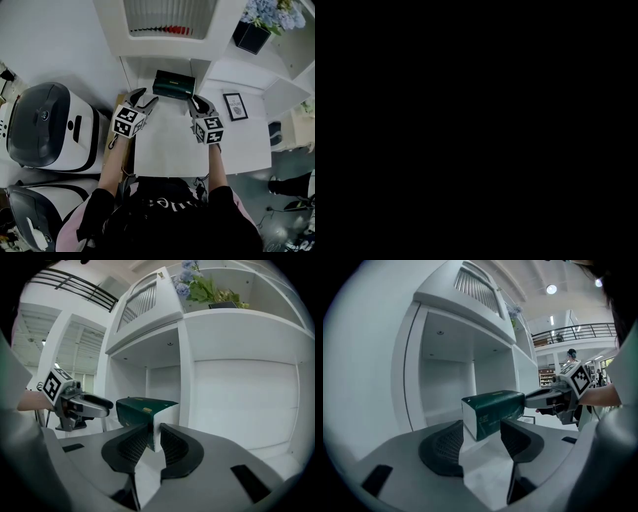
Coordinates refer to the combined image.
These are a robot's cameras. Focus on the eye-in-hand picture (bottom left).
> Which is the more faraway one, the surface at (x=99, y=385) or the pack near (x=140, y=407)? Return JSON.
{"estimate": "surface at (x=99, y=385)"}
> Can you estimate how far the surface at (x=112, y=345) is from the surface at (x=113, y=435) (cm)? Return JSON.
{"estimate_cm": 27.3}
> which is deeper the surface at (x=122, y=429) or the surface at (x=152, y=327)
Return JSON.
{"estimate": "surface at (x=152, y=327)"}
> distance from camera to the surface at (x=96, y=360) (cm)? Return JSON.
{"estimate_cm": 298.5}
